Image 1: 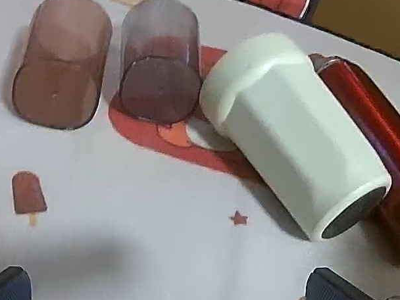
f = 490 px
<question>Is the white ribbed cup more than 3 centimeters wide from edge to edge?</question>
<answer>yep</answer>
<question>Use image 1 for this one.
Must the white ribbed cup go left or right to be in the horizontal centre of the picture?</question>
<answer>left</answer>
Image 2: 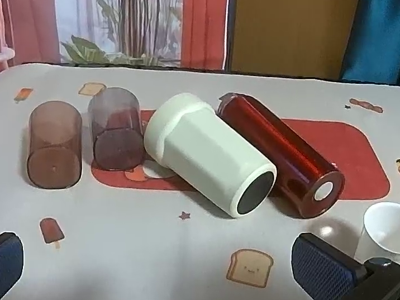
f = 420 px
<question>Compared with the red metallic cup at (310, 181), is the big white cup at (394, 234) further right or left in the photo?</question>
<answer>right</answer>
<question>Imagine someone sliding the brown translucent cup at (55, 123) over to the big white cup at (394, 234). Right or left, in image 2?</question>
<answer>right</answer>
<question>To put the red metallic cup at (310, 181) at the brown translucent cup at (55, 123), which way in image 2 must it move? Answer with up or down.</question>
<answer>up</answer>
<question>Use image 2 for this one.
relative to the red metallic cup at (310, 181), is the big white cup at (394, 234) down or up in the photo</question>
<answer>down</answer>
